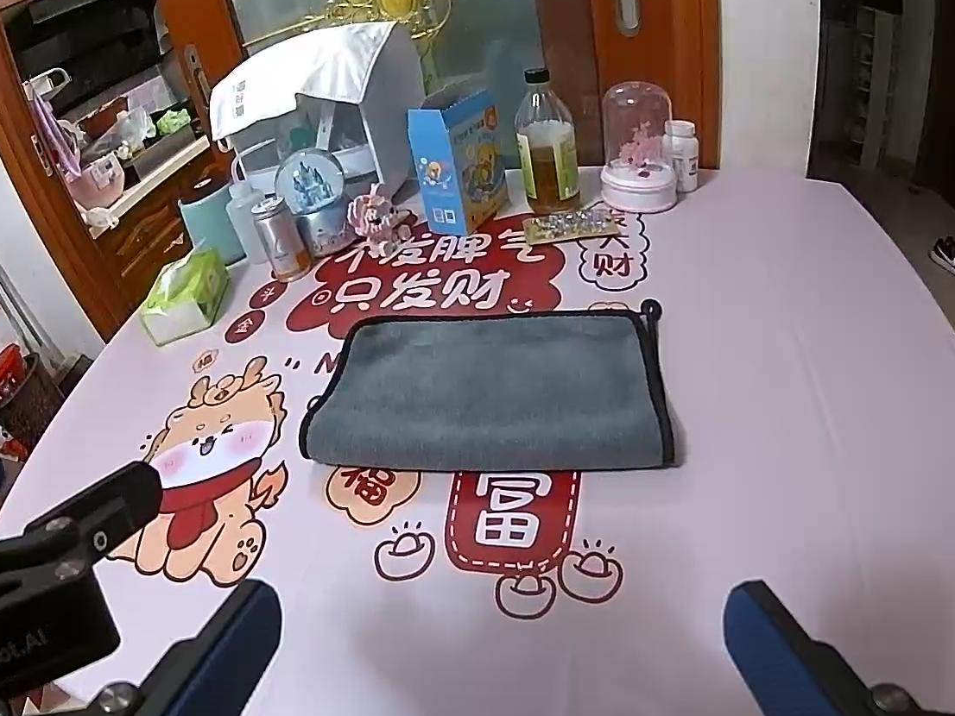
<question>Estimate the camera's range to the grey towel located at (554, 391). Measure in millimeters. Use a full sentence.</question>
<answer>Relative to the camera, the grey towel located at (554, 391) sits at a depth of 435 mm.</answer>
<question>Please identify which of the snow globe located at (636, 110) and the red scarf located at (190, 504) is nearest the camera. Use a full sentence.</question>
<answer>Of the snow globe located at (636, 110) and the red scarf located at (190, 504), the camera is closer to the red scarf.</answer>
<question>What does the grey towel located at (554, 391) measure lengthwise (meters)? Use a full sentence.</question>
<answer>In the real world, the longest dimension of the grey towel located at (554, 391) is about 0.302 m.</answer>
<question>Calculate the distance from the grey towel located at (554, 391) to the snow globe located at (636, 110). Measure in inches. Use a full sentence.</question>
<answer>A string stretched from the grey towel located at (554, 391) to the snow globe located at (636, 110) would measure 15.9 in.</answer>
